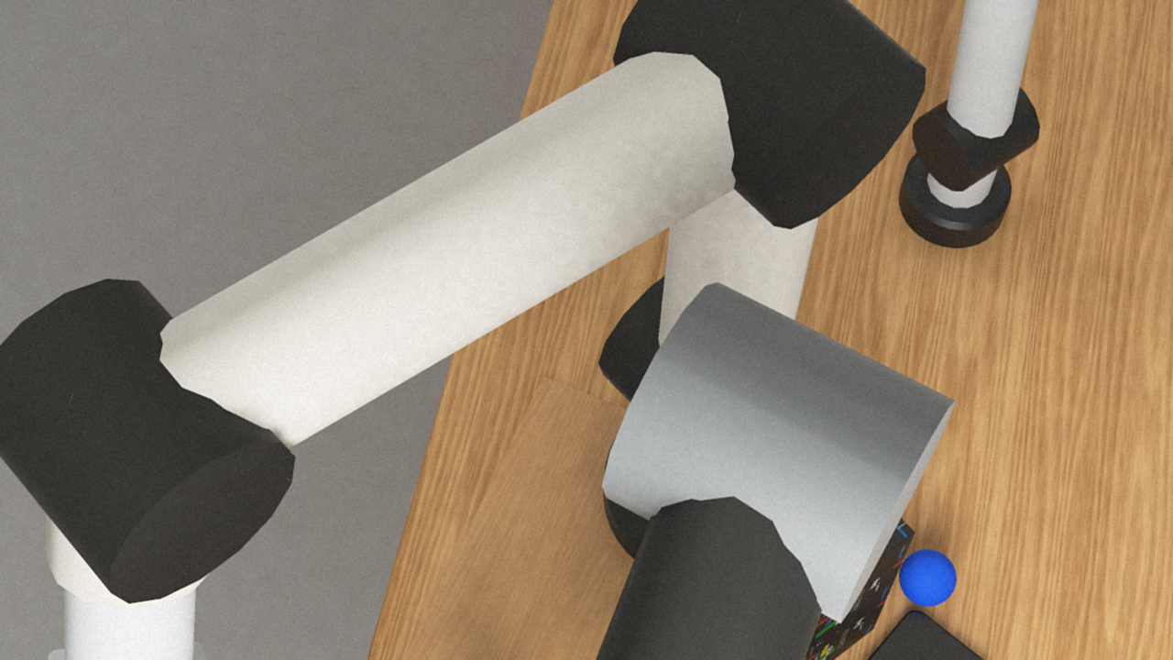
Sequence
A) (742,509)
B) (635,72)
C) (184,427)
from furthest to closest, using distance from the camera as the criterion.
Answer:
(635,72), (184,427), (742,509)

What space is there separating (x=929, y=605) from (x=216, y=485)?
640mm

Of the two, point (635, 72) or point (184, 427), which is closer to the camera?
point (184, 427)

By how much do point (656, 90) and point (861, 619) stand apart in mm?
522

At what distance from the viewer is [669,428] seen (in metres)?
0.749

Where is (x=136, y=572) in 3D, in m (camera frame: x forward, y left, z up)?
(0.895, 0.205, -0.110)

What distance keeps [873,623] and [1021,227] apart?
0.363m

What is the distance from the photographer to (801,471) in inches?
29.03

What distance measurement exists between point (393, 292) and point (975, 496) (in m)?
0.657

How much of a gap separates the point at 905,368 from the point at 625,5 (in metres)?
0.396

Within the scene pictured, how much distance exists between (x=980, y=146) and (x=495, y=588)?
0.471 meters

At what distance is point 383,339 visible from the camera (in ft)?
2.979

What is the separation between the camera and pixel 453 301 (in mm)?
912

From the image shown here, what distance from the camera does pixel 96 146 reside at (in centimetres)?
253.6

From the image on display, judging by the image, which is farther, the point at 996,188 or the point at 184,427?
the point at 996,188

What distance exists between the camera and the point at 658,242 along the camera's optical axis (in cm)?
152.6

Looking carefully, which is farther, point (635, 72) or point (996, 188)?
point (996, 188)

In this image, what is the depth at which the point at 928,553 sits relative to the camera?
4.491 ft

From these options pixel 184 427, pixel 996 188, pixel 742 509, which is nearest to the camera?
pixel 742 509

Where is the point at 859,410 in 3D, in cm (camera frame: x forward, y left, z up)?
(74.3, -10.3, -3.0)

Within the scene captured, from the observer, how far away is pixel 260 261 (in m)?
2.459

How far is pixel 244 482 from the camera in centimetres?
90.7

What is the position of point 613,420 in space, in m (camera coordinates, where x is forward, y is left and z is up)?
(1.450, -0.020, -0.066)
